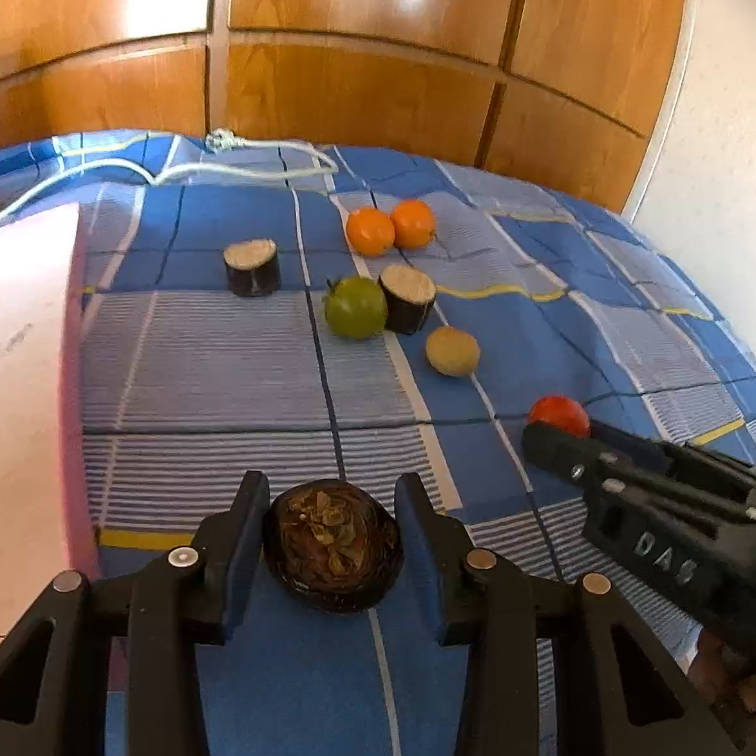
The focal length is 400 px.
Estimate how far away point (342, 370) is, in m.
0.193
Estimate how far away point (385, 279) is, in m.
0.212
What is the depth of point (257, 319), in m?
0.214
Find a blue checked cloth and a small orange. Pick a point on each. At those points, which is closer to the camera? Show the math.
Blue checked cloth: at (203, 384), depth: about 17.5 cm
Small orange: at (371, 230), depth: about 26.5 cm
Depths: 17.5 < 26.5
Closer to the camera: blue checked cloth
